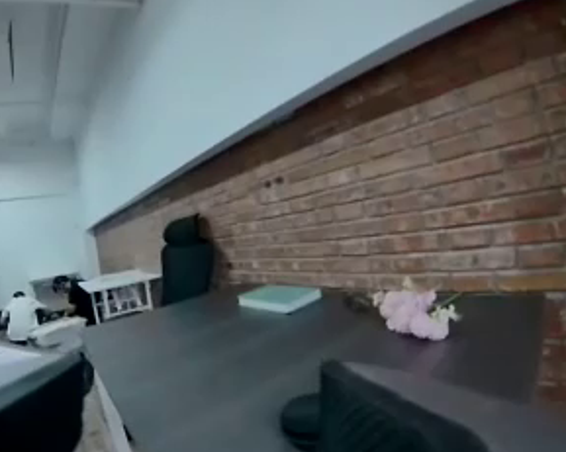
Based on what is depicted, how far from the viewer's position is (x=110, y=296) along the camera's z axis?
6.419 ft

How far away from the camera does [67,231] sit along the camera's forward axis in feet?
12.507

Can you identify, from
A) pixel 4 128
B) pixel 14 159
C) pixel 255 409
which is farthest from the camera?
pixel 14 159

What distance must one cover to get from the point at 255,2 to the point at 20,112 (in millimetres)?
3962

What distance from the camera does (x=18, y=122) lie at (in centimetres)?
298.6

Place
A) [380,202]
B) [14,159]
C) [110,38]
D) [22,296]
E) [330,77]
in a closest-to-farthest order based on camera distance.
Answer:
[330,77] → [380,202] → [110,38] → [22,296] → [14,159]

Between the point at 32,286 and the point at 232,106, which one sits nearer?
the point at 232,106

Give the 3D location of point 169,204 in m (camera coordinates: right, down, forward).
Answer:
(-0.804, -0.153, 1.987)

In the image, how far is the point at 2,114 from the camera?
8.675 feet

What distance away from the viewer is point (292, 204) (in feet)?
3.892

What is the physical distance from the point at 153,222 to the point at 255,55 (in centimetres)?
169.4

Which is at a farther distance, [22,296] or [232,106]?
[22,296]

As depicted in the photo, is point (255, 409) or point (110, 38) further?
point (110, 38)

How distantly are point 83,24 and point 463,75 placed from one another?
9.502ft

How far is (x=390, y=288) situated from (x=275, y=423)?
658 millimetres

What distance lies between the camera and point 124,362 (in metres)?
0.618

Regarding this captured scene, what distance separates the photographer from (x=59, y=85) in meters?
2.593

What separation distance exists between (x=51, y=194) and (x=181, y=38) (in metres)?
3.935

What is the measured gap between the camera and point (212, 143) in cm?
127.9

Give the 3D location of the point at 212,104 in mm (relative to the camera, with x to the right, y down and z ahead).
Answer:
(-299, -550, 1236)

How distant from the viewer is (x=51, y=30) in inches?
73.57

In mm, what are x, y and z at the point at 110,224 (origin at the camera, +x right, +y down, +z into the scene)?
(-2171, -11, 3307)

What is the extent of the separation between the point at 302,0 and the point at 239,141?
2.241ft
